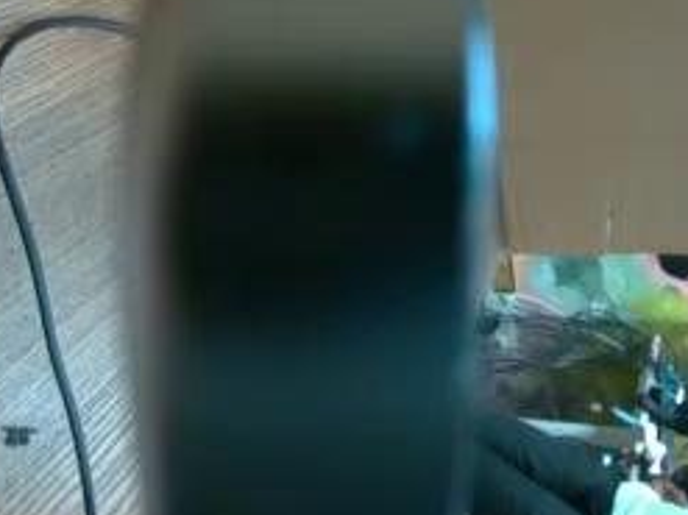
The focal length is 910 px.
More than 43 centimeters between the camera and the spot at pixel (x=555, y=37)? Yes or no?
yes
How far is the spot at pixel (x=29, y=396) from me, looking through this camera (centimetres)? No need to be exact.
roughly 35 centimeters
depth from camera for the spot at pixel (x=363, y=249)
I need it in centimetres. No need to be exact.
roughly 5 centimeters
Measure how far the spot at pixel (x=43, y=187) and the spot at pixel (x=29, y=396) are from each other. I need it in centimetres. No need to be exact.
roughly 8 centimeters
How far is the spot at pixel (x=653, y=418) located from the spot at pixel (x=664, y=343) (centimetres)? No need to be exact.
roughly 24 centimeters
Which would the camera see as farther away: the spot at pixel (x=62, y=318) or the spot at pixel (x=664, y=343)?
the spot at pixel (x=664, y=343)
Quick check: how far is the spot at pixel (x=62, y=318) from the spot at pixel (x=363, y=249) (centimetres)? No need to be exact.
roughly 34 centimeters
